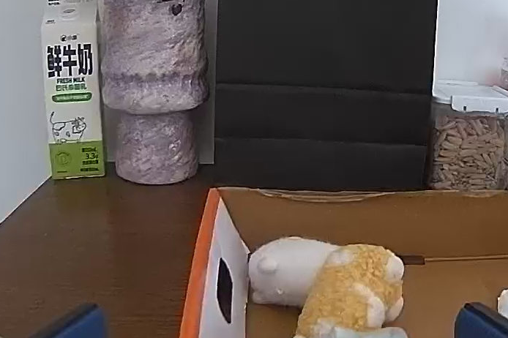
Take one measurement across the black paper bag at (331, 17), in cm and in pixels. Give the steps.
True size ≈ 25.0 cm
Edges: (218, 12), (434, 22)
Size in pixels = sqrt((434 - 218)^2 + (22 - 12)^2) = 216 px
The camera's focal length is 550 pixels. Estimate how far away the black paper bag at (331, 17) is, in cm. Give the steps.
Depth = focal length * true size / size in pixels = 550 * 25.0 / 216 = 63.7 cm
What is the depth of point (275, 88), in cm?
63.3
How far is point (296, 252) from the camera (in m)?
0.410
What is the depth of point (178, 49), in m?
0.619
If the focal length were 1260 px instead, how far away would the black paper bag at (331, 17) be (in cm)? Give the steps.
Depth = focal length * true size / size in pixels = 1260 * 25.0 / 216 = 145.8 cm
